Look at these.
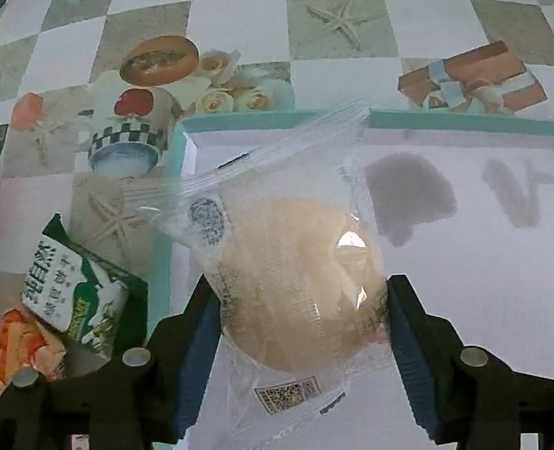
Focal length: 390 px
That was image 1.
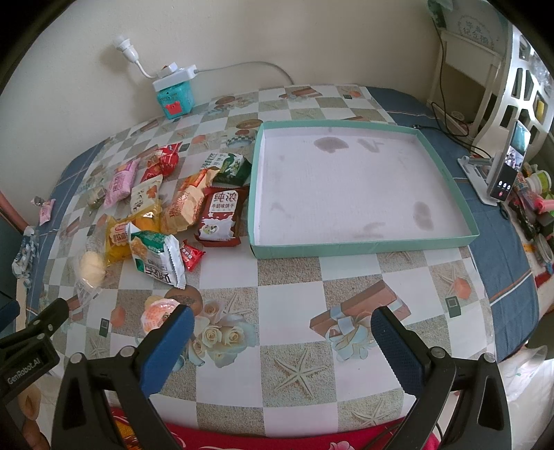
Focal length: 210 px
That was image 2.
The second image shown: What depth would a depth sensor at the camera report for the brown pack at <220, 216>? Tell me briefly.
Its depth is about 23.0 centimeters.
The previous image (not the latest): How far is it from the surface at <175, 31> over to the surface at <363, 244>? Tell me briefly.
Roughly 19.6 centimeters in a straight line.
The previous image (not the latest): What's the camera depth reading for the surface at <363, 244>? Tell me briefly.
Its depth is about 11.0 centimeters.
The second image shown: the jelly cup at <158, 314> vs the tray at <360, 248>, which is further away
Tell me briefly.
Farther: the tray
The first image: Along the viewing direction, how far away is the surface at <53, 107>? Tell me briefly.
Close to 21.8 centimeters.
